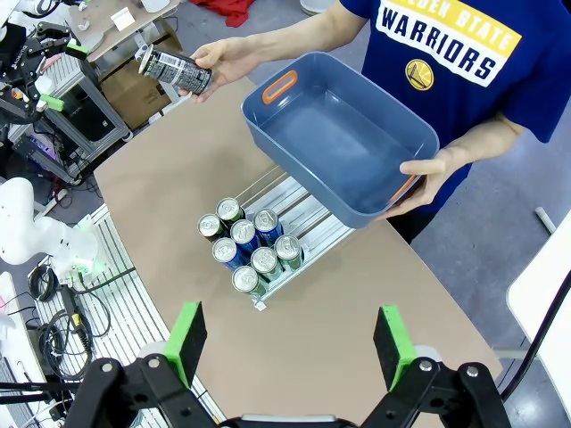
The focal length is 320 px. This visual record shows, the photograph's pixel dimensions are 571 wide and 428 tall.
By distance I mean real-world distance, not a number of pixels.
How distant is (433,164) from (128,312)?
924 mm

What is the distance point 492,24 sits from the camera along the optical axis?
14.28 inches

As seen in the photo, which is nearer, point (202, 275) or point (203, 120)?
point (202, 275)

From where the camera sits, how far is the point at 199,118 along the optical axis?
943 mm

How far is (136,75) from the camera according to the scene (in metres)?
1.79

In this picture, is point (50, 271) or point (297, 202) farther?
point (50, 271)

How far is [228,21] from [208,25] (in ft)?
0.62

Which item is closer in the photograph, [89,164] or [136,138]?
[136,138]

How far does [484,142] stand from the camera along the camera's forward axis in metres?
0.50

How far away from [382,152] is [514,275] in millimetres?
1553

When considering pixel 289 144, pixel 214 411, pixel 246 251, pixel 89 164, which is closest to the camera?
pixel 289 144

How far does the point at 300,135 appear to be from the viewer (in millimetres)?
579

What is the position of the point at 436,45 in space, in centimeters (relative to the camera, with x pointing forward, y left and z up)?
(46.4, -26.9, 30.9)

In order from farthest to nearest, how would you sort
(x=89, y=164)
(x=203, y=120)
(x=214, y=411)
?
(x=89, y=164) → (x=203, y=120) → (x=214, y=411)

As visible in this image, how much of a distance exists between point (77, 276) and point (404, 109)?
1054mm

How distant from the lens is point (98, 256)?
967mm

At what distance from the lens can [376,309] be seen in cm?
70.2

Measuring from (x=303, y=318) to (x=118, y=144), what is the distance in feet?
6.46

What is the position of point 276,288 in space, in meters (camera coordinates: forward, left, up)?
(0.740, 0.020, -0.157)

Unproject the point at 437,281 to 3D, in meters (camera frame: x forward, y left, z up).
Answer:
(0.708, -0.370, -0.145)

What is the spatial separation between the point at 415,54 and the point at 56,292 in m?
1.29

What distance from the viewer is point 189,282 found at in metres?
0.78

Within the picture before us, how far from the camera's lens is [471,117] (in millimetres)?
532
